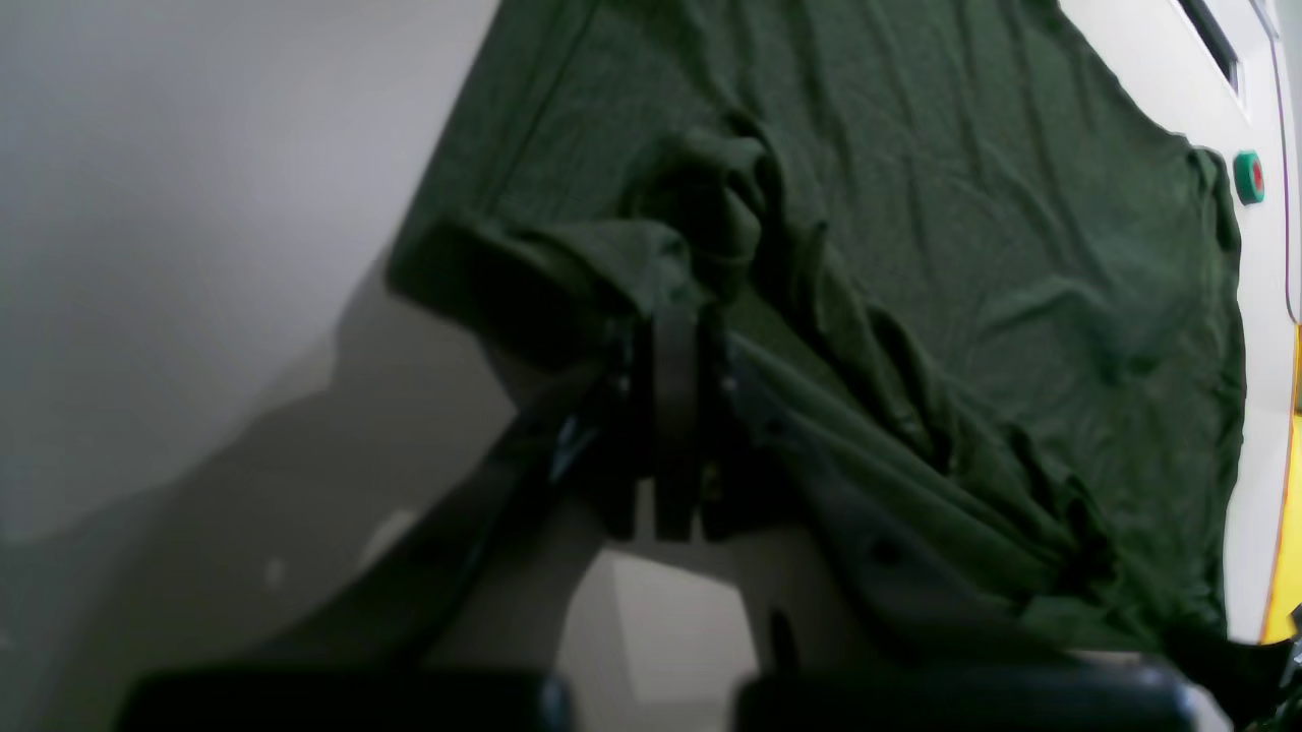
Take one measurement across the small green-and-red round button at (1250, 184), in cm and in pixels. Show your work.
True size ≈ 4.9 cm
Endpoints: (1246, 153), (1253, 203)
Size in pixels = sqrt((1253 - 1246)^2 + (203 - 153)^2) = 50 px
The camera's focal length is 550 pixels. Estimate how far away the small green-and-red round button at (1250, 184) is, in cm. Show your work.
Distance = focal length * true size / size in pixels = 550 * 4.9 / 50 = 53.9 cm
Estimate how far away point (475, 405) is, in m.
0.195
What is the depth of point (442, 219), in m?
0.193
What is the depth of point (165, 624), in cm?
15.7
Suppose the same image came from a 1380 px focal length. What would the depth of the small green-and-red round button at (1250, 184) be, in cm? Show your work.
Distance = focal length * true size / size in pixels = 1380 * 4.9 / 50 = 135.2 cm
